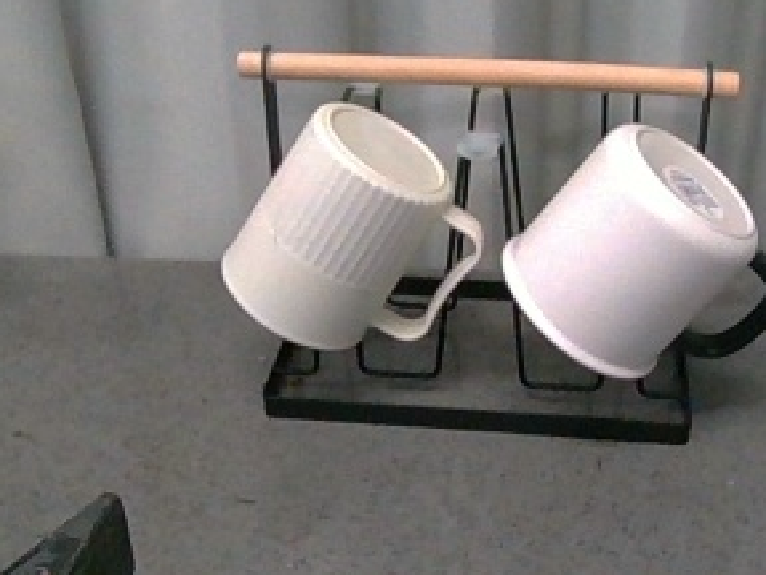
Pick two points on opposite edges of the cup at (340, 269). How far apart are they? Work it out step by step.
Real span: about 11.7 cm
Endpoints: (293, 341), (424, 144)
Apparent span = sqrt((424 - 293)^2 + (341 - 144)^2) = 237 px
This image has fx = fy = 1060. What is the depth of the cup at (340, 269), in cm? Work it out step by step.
Distance = focal length * real span / apparent span = 1060 * 11.7 / 237 = 52.3 cm
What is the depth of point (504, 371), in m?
0.600
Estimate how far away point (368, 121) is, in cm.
52.8
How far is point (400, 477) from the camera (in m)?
0.528
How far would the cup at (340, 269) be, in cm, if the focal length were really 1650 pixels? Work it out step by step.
Distance = focal length * real span / apparent span = 1650 * 11.7 / 237 = 81.5 cm
